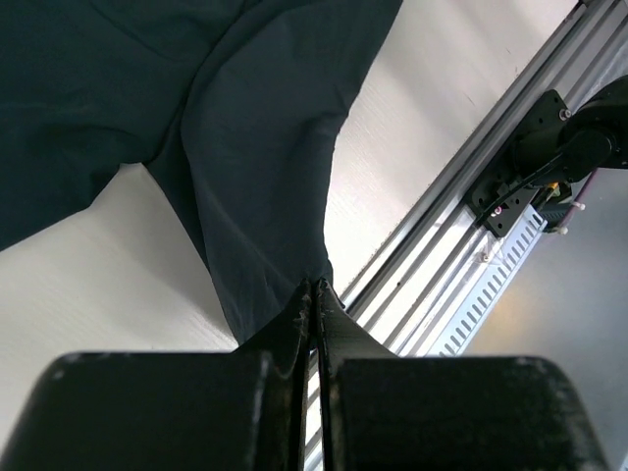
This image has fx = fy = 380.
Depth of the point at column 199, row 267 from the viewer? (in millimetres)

323 millimetres

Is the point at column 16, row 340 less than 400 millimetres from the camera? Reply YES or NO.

YES

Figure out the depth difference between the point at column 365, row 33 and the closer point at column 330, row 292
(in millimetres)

252 millimetres

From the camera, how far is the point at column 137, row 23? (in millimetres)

298 millimetres

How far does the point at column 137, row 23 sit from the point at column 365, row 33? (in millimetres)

208 millimetres

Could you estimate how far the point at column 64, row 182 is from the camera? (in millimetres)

282 millimetres

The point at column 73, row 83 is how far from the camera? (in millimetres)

286 millimetres

